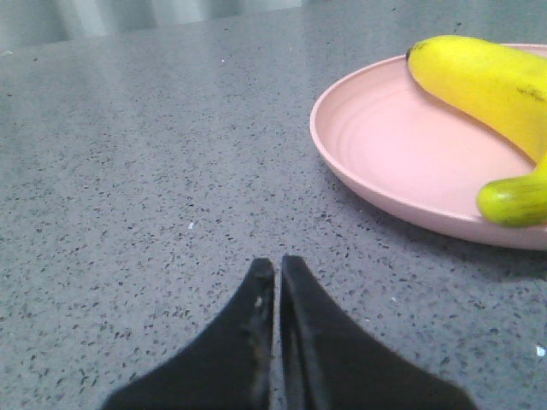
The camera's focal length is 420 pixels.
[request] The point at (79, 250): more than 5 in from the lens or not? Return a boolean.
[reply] true
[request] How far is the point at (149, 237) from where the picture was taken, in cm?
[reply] 21.9 cm
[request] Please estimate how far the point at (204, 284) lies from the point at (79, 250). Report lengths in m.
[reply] 0.075 m
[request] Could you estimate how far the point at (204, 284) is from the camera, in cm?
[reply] 18.7 cm
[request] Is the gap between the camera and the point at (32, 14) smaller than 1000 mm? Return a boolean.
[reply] true
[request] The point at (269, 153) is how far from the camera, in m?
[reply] 0.278 m
